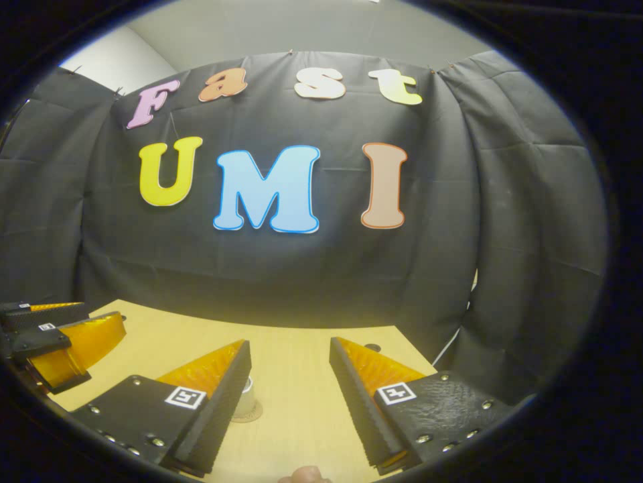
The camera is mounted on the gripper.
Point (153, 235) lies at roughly 62 cm from the camera.
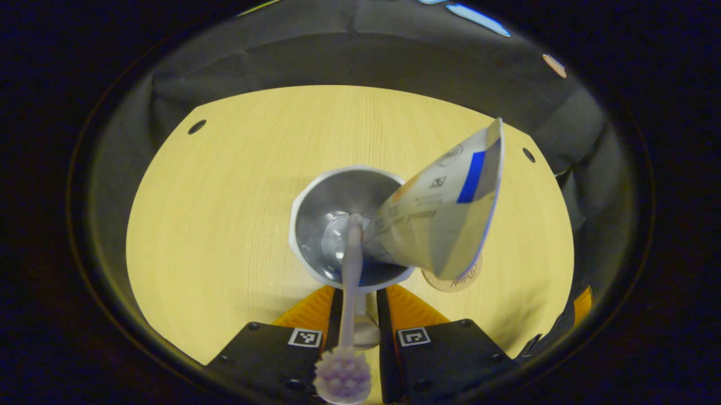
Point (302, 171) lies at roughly 24 cm from the camera.
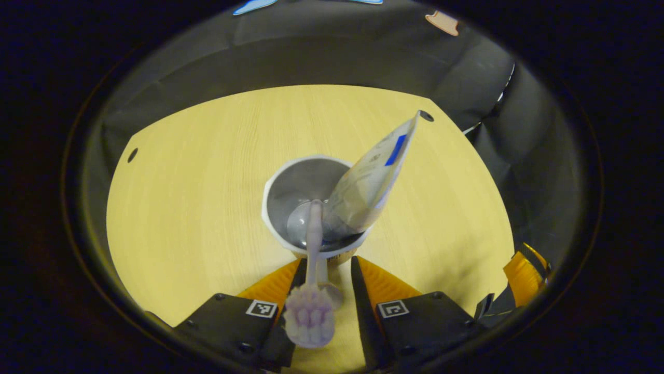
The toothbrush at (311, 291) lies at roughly 9 cm from the camera.
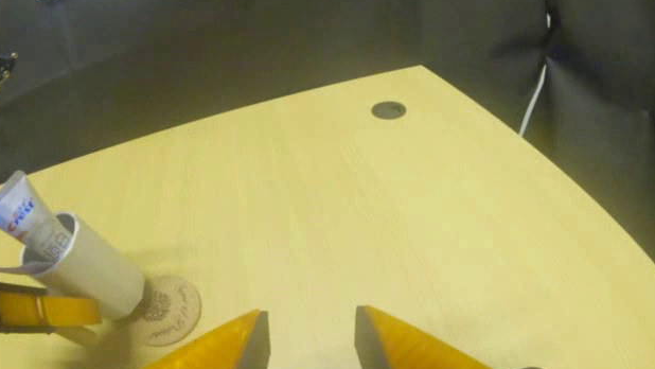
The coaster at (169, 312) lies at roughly 28 cm from the camera.
